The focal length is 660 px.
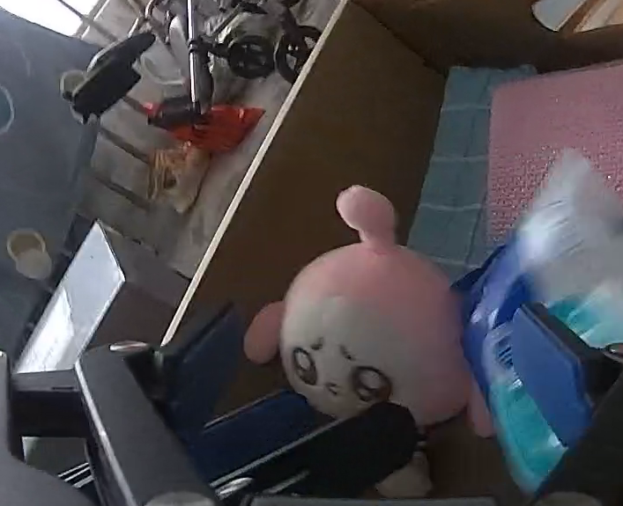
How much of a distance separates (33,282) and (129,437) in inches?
98.62

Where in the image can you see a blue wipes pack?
(595,321)

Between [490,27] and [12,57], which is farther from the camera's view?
[12,57]

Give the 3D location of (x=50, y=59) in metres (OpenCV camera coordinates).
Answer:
(-1.038, -0.730, 2.362)

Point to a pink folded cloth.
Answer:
[568, 136]

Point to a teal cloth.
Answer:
[463,154]

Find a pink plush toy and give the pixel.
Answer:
[366,321]

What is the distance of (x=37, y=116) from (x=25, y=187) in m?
0.274

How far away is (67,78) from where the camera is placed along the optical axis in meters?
2.393

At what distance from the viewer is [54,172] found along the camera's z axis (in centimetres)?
239.7

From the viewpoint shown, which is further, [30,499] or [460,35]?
[460,35]

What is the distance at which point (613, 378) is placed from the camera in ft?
0.319

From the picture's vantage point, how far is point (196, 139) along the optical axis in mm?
2428

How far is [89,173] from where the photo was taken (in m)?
2.591

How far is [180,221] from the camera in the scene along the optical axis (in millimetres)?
2516

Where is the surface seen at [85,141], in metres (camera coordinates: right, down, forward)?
(-0.900, -0.422, 2.469)

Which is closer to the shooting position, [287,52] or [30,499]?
[30,499]

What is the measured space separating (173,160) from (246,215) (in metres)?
2.319

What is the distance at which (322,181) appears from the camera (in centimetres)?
33.7

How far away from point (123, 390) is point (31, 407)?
0.049 ft

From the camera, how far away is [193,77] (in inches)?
85.19
